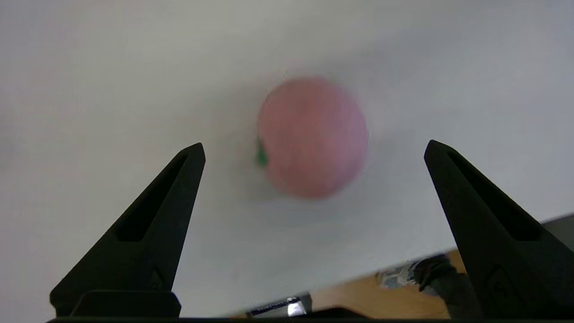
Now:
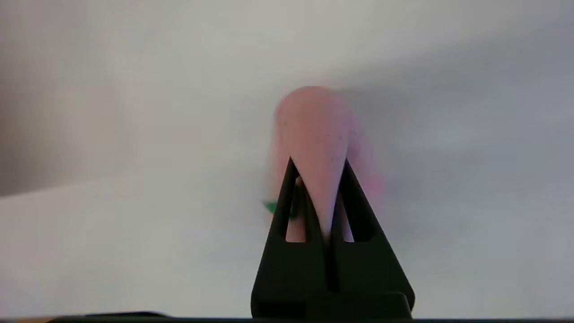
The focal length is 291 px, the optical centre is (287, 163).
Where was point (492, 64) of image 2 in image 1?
[378, 30]
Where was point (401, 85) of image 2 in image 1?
[302, 54]
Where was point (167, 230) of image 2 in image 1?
[66, 244]
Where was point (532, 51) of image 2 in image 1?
[407, 17]
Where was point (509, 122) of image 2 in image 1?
[399, 82]
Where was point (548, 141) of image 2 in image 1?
[430, 97]
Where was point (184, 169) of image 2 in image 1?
[76, 168]
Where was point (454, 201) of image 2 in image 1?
[364, 162]
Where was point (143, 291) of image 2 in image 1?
out of view
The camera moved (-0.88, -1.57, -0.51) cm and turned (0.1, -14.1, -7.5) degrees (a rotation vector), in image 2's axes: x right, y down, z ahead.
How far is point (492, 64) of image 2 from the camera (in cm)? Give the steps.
Match in image 1: (378, 30)
Lens distortion: small
With the camera's turn undone = (378, 30) rotated by (-0.1, 14.1, 7.5) degrees = (485, 33)
Disparity in y = 33 - 64 = -31 px
Pixels from centre = 33 - 163 = -130 px
Depth = (focal length * move down - pixels from centre * move ahead) / disparity = (291 * (-1.57) - (-130) * (-0.51)) / (-31) = (-456.87 - 66.3) / (-31) = -523.17 / (-31) = 16.9 cm
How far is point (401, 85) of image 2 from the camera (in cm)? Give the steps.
Match in image 1: (302, 54)
Lens distortion: small
With the camera's turn undone = (302, 54) rotated by (-0.1, 14.1, 7.5) degrees = (391, 57)
Disparity in y = 57 - 85 = -28 px
Pixels from centre = 57 - 163 = -106 px
Depth = (focal length * move down - pixels from centre * move ahead) / disparity = (291 * (-1.57) - (-106) * (-0.51)) / (-28) = (-456.87 - 54.06) / (-28) = -510.93 / (-28) = 18.2 cm
